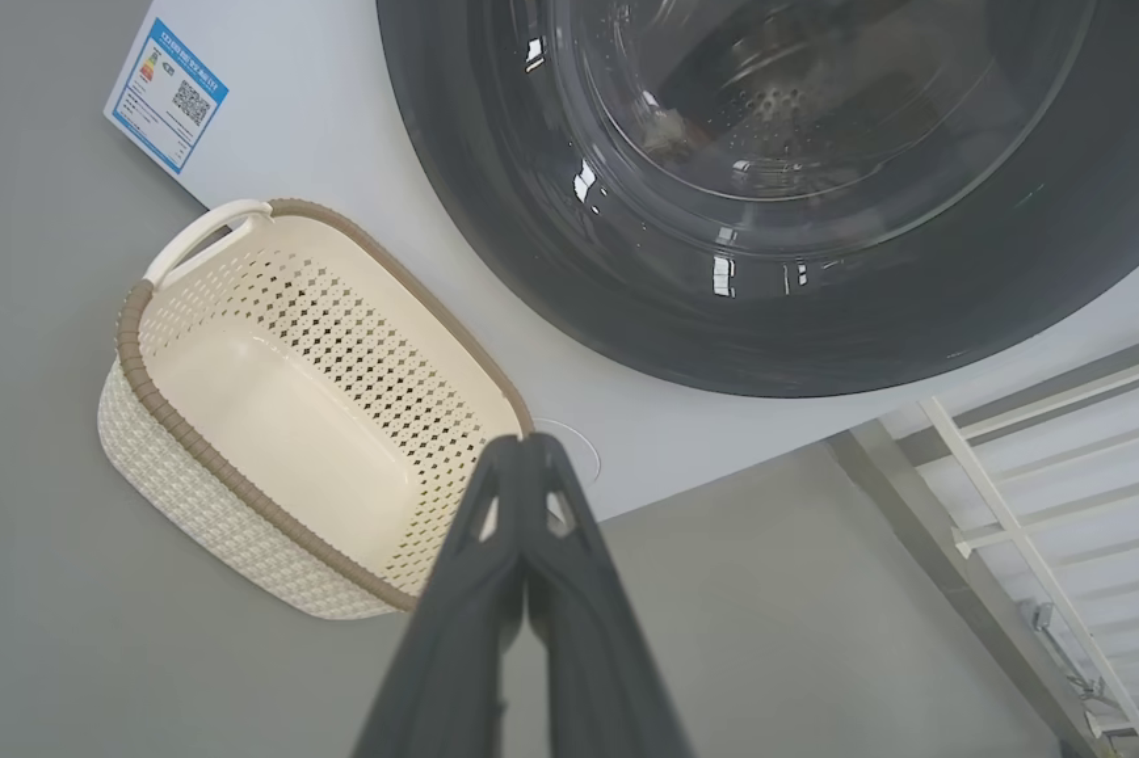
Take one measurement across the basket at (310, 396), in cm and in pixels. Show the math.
True span ≈ 23.1 cm
Edges: (200, 544), (404, 271)
Apparent span = sqrt((404 - 200)^2 + (544 - 271)^2) = 341 px
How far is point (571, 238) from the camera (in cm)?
41.7
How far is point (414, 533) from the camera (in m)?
0.512
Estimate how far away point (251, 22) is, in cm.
41.0
